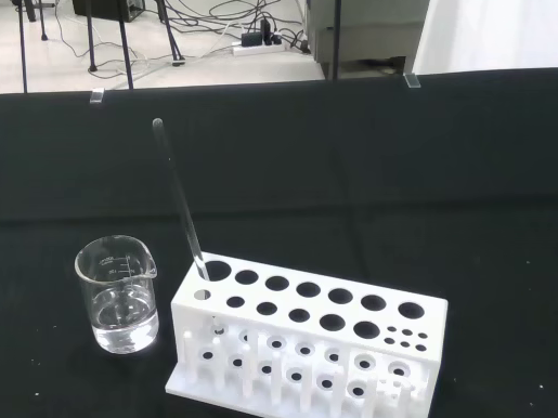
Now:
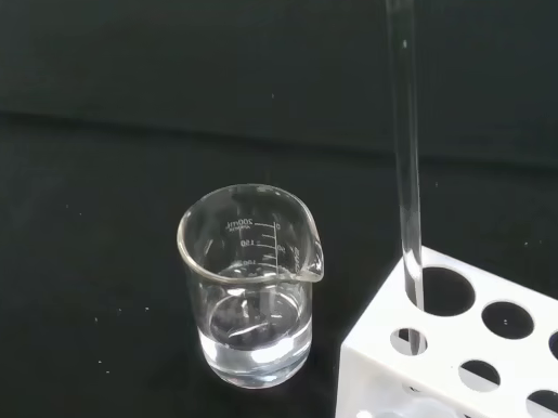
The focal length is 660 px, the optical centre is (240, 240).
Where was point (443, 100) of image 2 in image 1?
[216, 179]
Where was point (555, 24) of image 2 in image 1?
[277, 125]
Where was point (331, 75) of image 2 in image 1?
[145, 172]
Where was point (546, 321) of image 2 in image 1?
[263, 274]
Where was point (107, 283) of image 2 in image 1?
[25, 317]
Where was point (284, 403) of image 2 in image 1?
[149, 356]
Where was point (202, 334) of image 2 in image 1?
[95, 328]
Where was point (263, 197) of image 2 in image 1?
[118, 242]
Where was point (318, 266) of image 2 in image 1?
[153, 270]
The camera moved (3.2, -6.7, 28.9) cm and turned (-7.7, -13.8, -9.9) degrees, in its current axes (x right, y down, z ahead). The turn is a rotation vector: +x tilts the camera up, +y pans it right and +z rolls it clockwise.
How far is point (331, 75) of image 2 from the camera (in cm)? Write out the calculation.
Same point in image 1: (145, 172)
Lens distortion: small
With the camera's turn undone = (145, 172) rotated by (7.7, 13.8, 9.9) degrees = (325, 79)
Parallax in x = 325 - 331 = -6 px, too small to triangulate
Depth ≈ 57.5 cm
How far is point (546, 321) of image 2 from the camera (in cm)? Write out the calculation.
Same point in image 1: (263, 274)
Lens distortion: small
With the camera's turn undone = (263, 274) rotated by (7.7, 13.8, 9.9) degrees = (428, 203)
Parallax in x = 428 - 546 = -118 px
Pixels from centre = 428 - 240 = 188 px
Depth = (focal length · move right - pixels from centre · move ahead) / parallax = (660 · 3.2 - 188 · 28.9) / (-118) = (2112 - 5433.2) / (-118) = -3321.2 / (-118) = 28.1 cm
